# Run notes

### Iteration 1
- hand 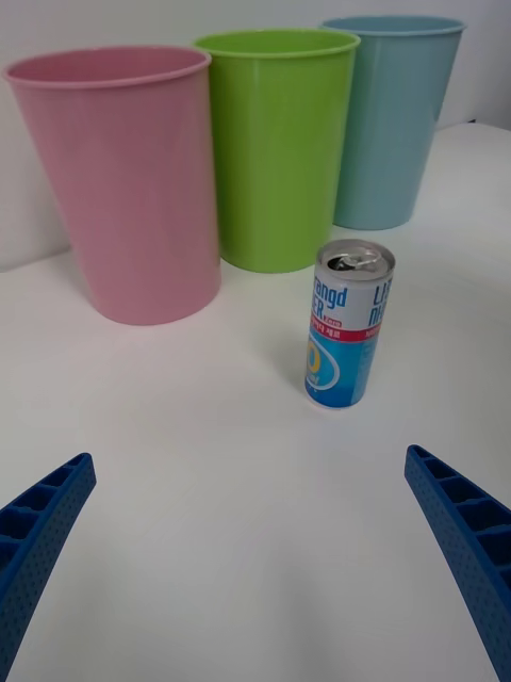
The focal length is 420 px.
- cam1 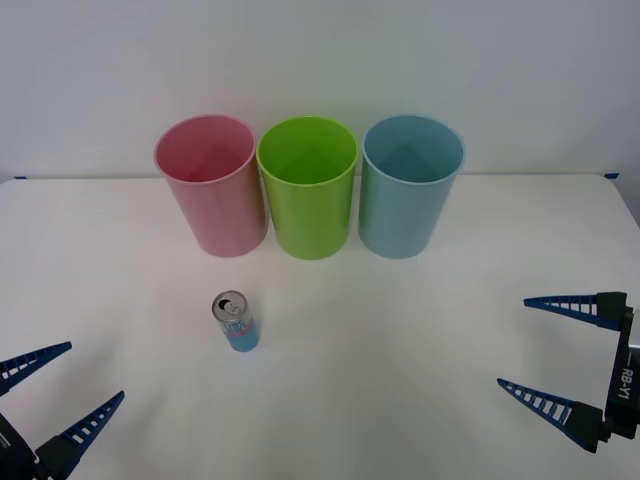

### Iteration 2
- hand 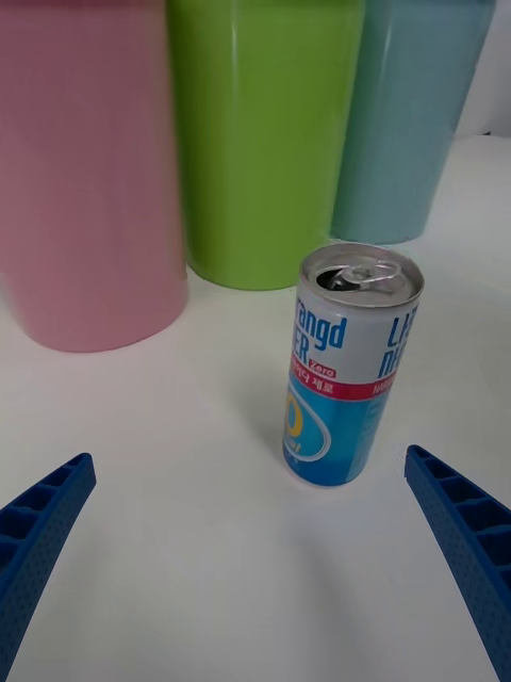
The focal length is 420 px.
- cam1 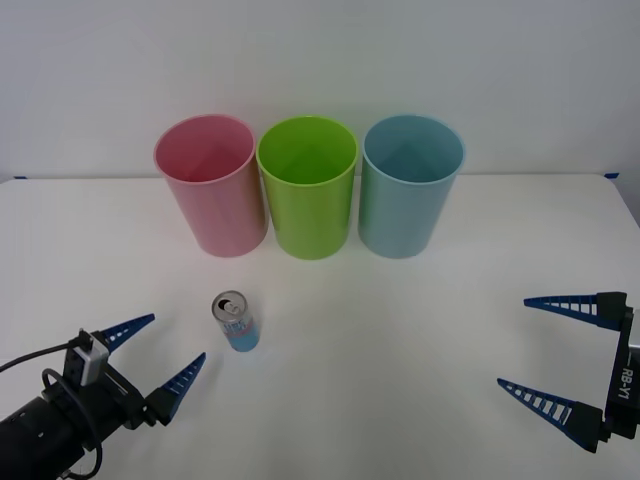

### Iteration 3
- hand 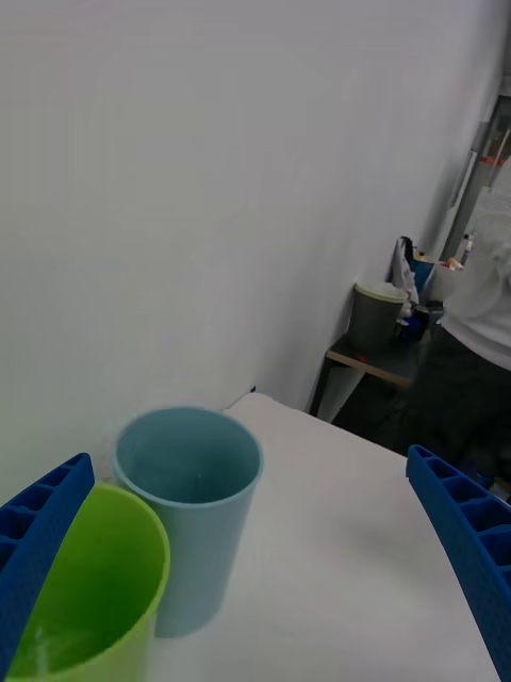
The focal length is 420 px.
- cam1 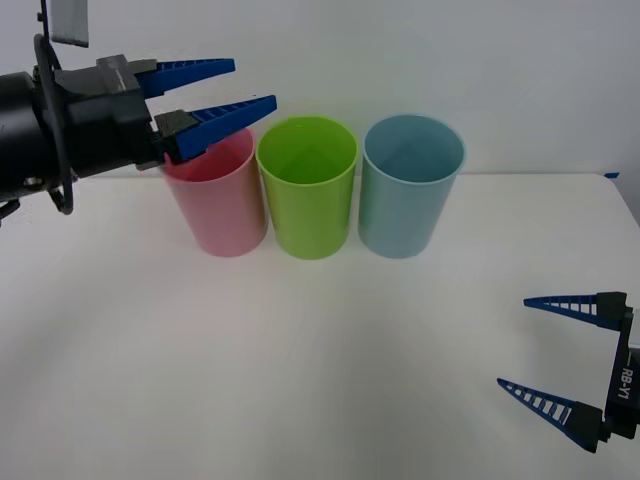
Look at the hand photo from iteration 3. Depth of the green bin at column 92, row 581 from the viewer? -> 42.9 centimetres.
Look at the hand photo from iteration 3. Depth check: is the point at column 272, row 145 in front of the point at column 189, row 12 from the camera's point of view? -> No.
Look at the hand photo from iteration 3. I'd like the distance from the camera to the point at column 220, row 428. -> 53.0 centimetres.
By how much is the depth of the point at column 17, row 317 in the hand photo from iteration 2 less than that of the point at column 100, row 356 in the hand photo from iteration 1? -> 7.2 centimetres.
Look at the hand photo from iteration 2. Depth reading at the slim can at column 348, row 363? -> 18.0 centimetres.
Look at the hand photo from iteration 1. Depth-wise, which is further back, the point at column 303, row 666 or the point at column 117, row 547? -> The point at column 117, row 547.
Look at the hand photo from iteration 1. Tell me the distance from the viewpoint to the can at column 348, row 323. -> 28.6 centimetres.
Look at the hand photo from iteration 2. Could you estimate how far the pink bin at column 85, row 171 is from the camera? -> 24.5 centimetres.
